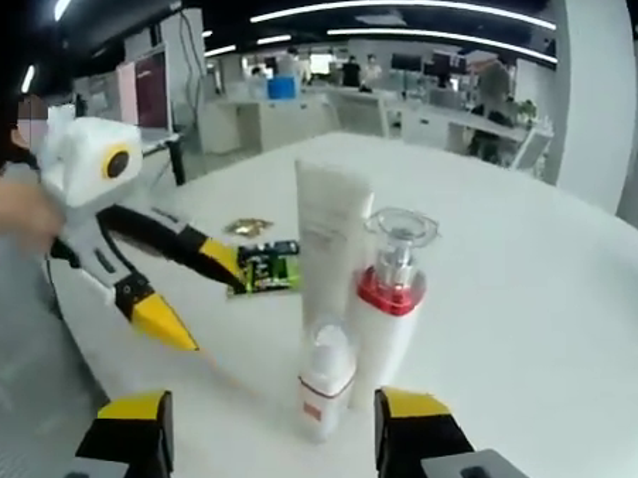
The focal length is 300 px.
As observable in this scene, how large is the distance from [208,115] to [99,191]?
148.82 inches

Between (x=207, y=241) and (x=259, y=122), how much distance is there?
10.218ft

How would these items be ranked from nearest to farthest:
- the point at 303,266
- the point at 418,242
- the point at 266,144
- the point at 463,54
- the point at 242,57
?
the point at 418,242 → the point at 303,266 → the point at 266,144 → the point at 463,54 → the point at 242,57

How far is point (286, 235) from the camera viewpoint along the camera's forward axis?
48.3 centimetres

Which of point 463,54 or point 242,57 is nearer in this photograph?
point 463,54

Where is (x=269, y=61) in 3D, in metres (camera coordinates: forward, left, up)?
(4.584, 0.750, 3.155)

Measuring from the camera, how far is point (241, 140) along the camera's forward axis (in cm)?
365.5

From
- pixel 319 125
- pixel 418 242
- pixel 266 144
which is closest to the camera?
pixel 418 242

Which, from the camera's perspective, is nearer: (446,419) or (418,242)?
(446,419)

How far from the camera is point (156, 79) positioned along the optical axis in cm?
59.2

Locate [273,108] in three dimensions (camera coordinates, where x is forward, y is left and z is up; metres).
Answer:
(2.839, 0.422, 1.345)

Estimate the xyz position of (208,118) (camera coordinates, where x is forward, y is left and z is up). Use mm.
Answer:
(3414, 1345, 1570)

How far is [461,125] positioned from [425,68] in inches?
114.57

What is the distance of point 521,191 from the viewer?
2.392 ft

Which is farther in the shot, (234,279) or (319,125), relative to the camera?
(319,125)

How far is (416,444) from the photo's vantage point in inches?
2.67

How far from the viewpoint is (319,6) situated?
12.694 feet

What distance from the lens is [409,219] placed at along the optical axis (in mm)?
169

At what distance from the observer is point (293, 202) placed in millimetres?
595

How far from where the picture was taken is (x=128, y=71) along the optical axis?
25.55 inches

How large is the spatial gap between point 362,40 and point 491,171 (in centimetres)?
476.8

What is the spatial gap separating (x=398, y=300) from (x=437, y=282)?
0.806 feet

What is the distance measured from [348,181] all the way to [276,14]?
552.7 cm
